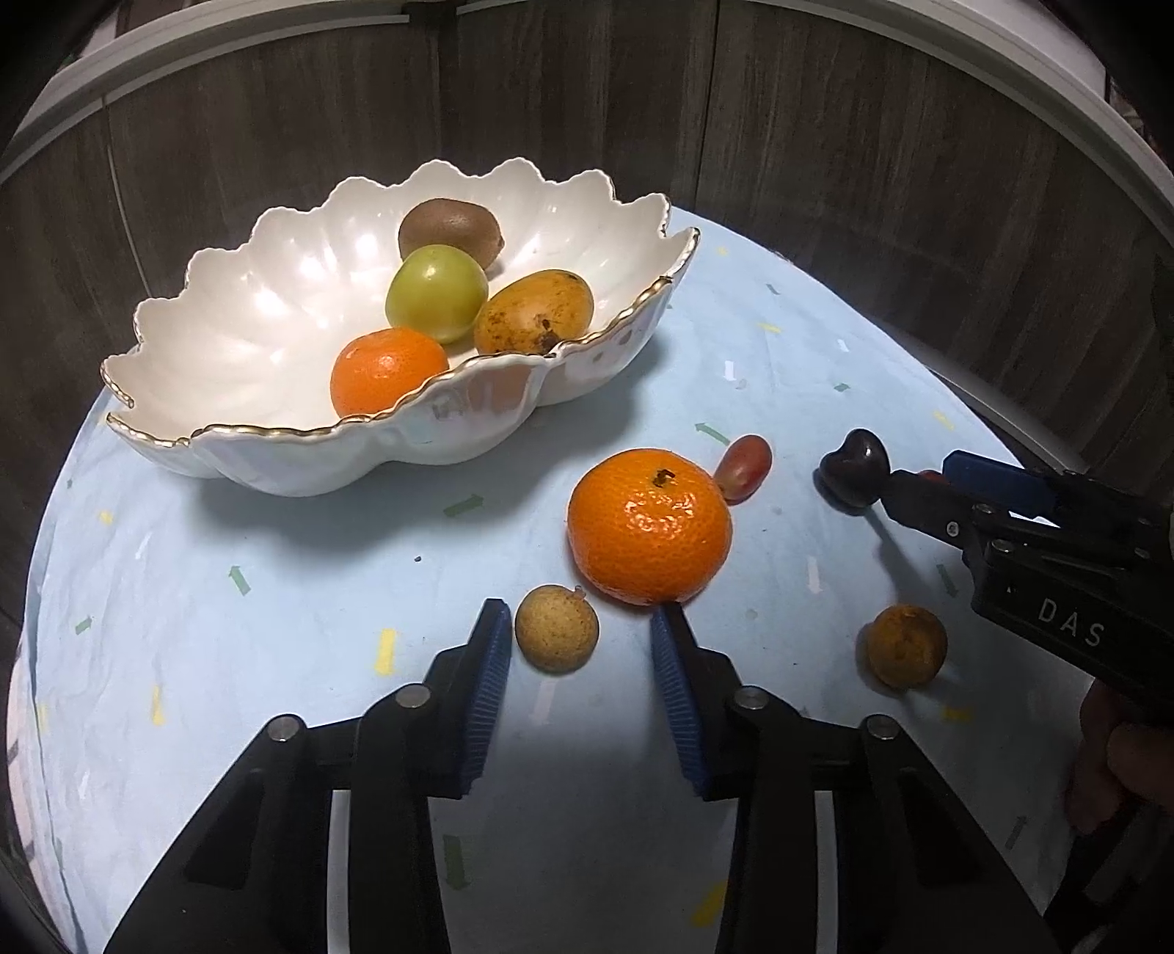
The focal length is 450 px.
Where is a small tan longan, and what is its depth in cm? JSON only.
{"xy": [557, 627], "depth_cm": 10.8}
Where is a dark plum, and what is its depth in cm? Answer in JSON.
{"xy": [852, 470], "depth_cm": 14.3}
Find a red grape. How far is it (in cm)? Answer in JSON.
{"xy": [743, 466], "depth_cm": 15.1}
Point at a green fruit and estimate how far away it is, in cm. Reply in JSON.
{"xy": [436, 293], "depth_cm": 16.9}
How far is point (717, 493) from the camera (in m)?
0.120
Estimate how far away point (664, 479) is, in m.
0.115
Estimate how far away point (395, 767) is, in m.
0.056
